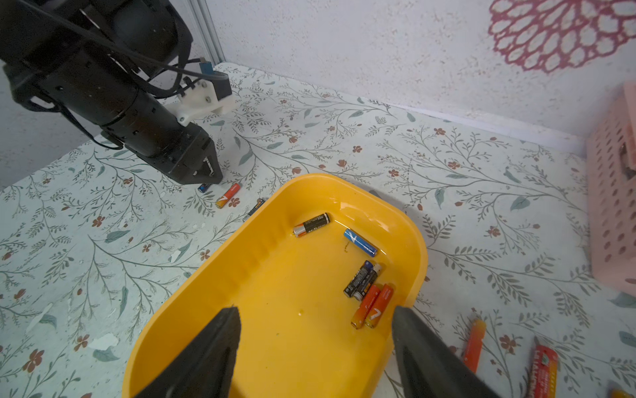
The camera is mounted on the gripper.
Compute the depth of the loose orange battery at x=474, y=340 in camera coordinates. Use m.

Somewhere near 0.204m.

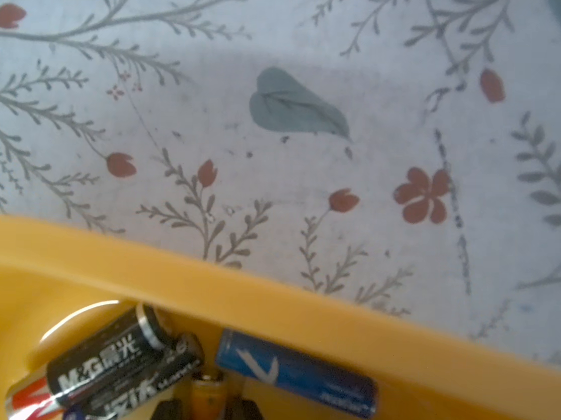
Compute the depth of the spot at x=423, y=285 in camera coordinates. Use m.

Somewhere near 0.112m.

